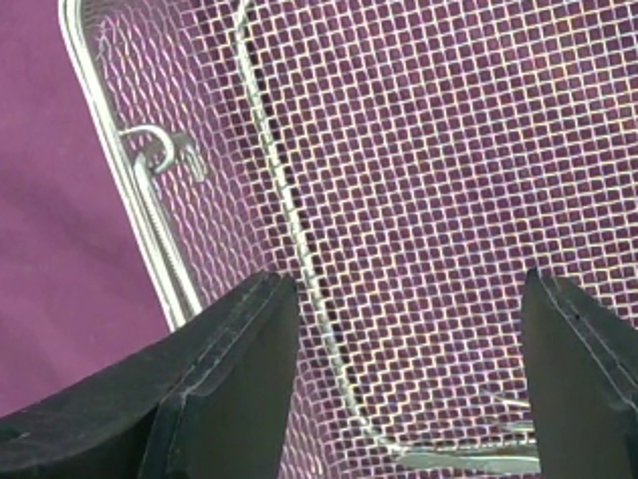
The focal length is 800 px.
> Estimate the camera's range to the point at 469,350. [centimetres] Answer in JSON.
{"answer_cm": 32.1}
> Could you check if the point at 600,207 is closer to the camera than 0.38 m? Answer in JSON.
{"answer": true}
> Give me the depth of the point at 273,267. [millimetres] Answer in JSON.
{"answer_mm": 338}
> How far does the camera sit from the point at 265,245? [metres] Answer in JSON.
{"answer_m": 0.336}
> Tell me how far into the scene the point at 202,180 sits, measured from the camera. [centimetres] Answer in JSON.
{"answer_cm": 28.9}
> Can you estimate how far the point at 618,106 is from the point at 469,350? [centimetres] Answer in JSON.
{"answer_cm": 11.5}
